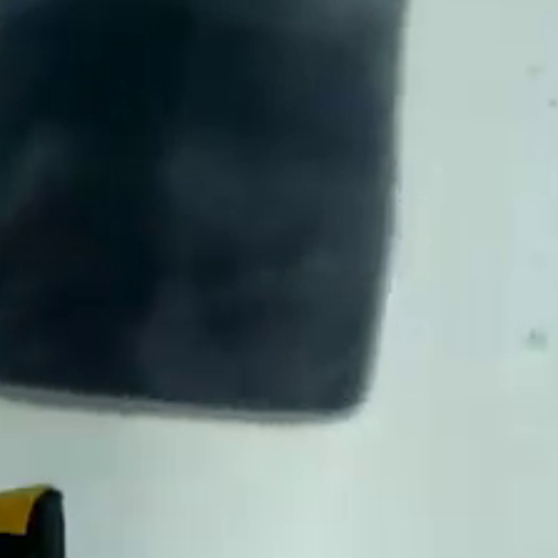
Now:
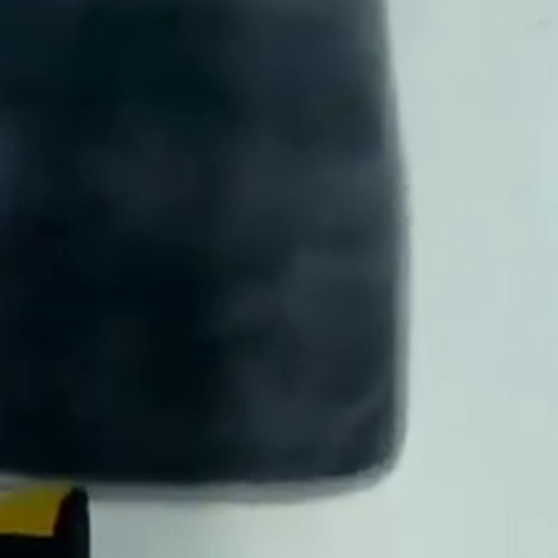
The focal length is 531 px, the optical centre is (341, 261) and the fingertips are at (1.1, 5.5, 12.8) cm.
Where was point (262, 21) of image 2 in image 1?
[296, 45]
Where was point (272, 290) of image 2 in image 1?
[280, 271]
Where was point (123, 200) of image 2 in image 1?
[167, 195]
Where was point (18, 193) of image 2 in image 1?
[77, 187]
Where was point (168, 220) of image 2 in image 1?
[202, 214]
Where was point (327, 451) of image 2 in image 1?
[302, 397]
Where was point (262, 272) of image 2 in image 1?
[273, 257]
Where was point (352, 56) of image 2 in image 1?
[370, 84]
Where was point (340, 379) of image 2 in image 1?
[322, 345]
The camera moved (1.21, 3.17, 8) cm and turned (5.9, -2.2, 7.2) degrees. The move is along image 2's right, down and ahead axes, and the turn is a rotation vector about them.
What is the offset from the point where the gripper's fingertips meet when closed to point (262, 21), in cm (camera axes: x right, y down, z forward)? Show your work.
Same point in image 1: (296, 45)
Lens distortion: too large to triangulate
Estimated depth ~ 28.5 cm
Right of the camera ~ -4.6 cm
Down from the camera ~ -14.0 cm
Offset = (right, down, depth) - fingertips = (-4.6, -14.0, 28.5) - (1.1, 5.5, 12.8) = (-5.7, -19.5, 15.7) cm
Between the fingers? no
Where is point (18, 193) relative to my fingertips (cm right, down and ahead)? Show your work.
Same point in image 1: (77, 187)
Lens distortion: too large to triangulate
Estimated depth ~ 23.8 cm
Right of the camera ~ -16.9 cm
Down from the camera ~ -3.6 cm
Offset = (right, down, depth) - fingertips = (-16.9, -3.6, 23.8) - (1.1, 5.5, 12.8) = (-18.0, -9.1, 11.0) cm
Between the fingers? no
